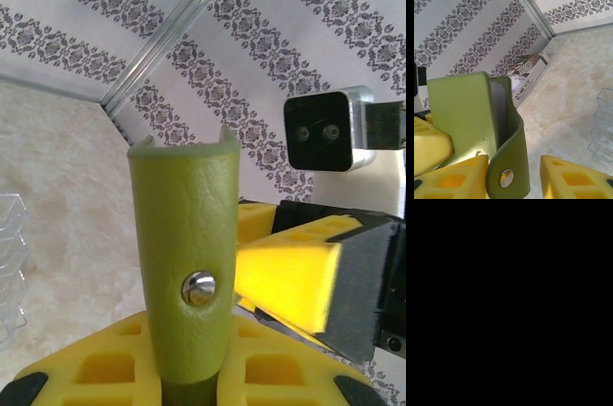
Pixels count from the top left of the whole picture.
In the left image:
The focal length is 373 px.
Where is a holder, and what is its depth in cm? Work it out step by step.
Position in the image: (184, 244)
Edges: (142, 282), (234, 272)
Size in the image = √((234 - 142)² + (282 - 272)²) = 93 px
Physical size ≈ 1.5 cm
Depth = focal length × physical size / size in the image = 373 × 1.5 / 93 = 6.0 cm
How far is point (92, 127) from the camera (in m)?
0.74
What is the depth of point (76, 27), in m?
0.68
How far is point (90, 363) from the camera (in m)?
0.07
